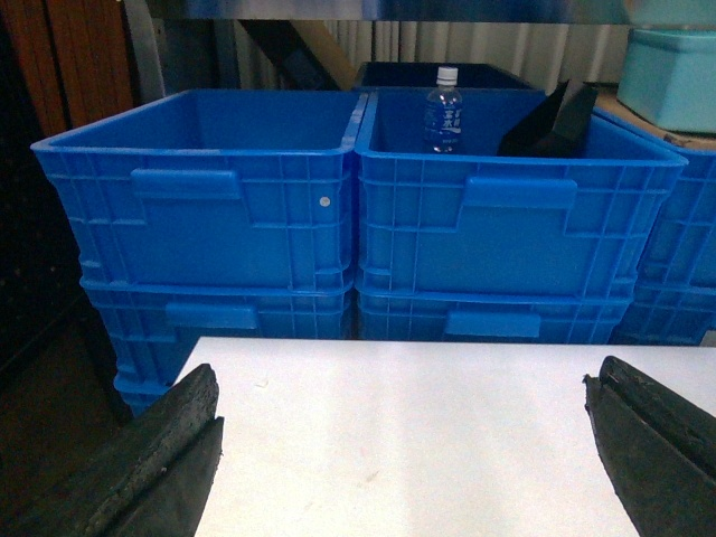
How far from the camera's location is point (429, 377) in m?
0.463

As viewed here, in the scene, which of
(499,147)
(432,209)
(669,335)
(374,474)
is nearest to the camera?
(374,474)

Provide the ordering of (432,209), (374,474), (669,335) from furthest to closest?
(669,335)
(432,209)
(374,474)

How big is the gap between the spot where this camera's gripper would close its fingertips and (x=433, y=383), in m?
0.370

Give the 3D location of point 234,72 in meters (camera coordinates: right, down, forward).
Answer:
(-0.312, -0.484, 1.050)

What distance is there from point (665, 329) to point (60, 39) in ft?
3.230

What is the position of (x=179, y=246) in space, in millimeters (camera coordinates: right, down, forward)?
(-198, -34, 474)

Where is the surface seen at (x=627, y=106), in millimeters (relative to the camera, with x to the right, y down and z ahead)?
(381, -255, 663)

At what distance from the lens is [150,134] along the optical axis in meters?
0.633

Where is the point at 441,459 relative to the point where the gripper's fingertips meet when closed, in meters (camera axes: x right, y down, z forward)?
(0.052, 0.128, 0.277)

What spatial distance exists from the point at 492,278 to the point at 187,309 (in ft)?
1.110

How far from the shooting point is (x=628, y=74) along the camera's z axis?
2.170ft

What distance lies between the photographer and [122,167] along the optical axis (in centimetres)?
43.0

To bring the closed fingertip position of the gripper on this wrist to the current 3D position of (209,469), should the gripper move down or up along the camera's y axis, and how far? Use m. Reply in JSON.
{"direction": "down", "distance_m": 0.021}

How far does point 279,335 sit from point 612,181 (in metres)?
0.386

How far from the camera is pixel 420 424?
41.1cm

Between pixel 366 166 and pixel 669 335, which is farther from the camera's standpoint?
pixel 669 335

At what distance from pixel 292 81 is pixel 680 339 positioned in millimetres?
1076

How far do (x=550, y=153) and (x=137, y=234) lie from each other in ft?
1.740

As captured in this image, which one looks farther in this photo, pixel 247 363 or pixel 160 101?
pixel 160 101

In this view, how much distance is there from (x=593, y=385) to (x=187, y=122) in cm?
79.6

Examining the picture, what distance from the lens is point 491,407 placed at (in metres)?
0.429

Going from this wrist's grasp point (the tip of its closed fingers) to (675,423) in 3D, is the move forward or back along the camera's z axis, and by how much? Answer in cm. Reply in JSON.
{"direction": "back", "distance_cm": 2.0}

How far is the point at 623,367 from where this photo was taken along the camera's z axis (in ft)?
0.310

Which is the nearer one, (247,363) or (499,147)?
(247,363)

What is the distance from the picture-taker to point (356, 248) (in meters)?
0.514

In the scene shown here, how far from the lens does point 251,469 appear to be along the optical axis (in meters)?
0.368
